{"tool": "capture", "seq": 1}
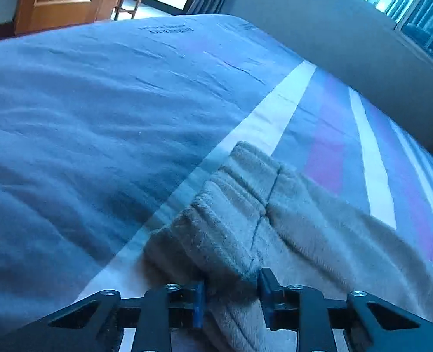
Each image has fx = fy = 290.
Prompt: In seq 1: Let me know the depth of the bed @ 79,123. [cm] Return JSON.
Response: {"estimate_cm": 23.1}

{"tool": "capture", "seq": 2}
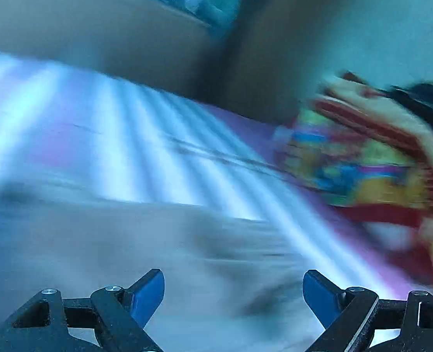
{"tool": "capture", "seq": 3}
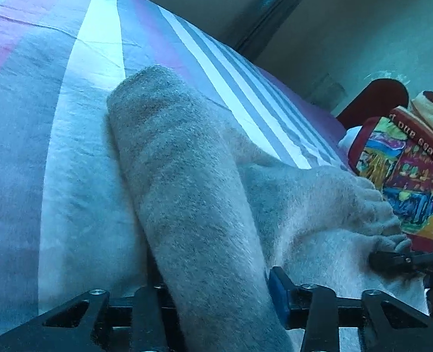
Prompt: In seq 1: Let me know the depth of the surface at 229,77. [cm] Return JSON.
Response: {"estimate_cm": 46.4}

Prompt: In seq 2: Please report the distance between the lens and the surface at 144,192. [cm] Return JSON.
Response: {"estimate_cm": 44.1}

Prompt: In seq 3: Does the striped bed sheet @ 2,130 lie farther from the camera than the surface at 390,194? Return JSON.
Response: {"estimate": false}

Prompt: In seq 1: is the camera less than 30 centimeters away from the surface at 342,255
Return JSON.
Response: {"estimate": true}

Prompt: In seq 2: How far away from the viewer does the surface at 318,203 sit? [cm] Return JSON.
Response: {"estimate_cm": 75.9}

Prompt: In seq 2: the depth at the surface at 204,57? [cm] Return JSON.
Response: {"estimate_cm": 194.7}

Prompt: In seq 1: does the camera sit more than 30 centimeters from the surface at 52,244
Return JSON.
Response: {"estimate": false}

